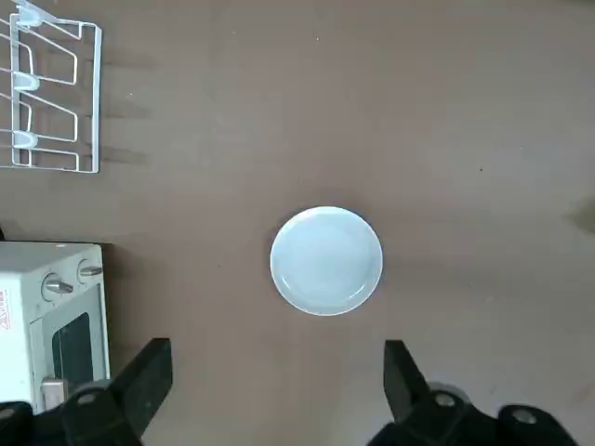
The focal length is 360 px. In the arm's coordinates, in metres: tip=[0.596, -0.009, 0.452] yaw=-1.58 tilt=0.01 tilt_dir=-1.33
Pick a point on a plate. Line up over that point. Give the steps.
Plate: at (325, 251)
Where the gripper would land: (296, 225)
Gap right in the image ≈ 0.048 m
Gap up in the image ≈ -0.044 m
Image right, in the arm's axes = (cos(yaw), sin(yaw)) = (cos(-1.58), sin(-1.58)) = (-0.009, -1.000)
Image up, in the arm's axes = (-sin(yaw), cos(yaw)) = (1.000, -0.009)
Move = gap right × image right + gap up × image up = 0.048 × (-0.009, -1.000) + (-0.044) × (1.000, -0.009) = (-0.044, -0.048) m
Target = tip + move = (0.596, -0.009) + (-0.044, -0.048) = (0.552, -0.057) m
Length of the move = √((-0.044)² + (-0.048)²) = 0.065 m
Lined up already (within 0.02 m)? 0.065 ≥ 0.02, so no
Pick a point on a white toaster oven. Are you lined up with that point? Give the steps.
White toaster oven: at (52, 295)
Where the gripper would land: (296, 225)
Gap right in the image ≈ -0.314 m
Gap up in the image ≈ -0.072 m
Image right, in the arm's axes = (cos(yaw), sin(yaw)) = (cos(-1.58), sin(-1.58)) = (-0.009, -1.000)
Image up, in the arm's axes = (-sin(yaw), cos(yaw)) = (1.000, -0.009)
Move = gap right × image right + gap up × image up = -0.314 × (-0.009, -1.000) + (-0.072) × (1.000, -0.009) = (-0.069, 0.315) m
Target = tip + move = (0.596, -0.009) + (-0.069, 0.315) = (0.527, 0.306) m
Length of the move = √((-0.069)² + 0.315²) = 0.322 m
Lined up (within 0.02 m)? 0.322 ≥ 0.02, so no
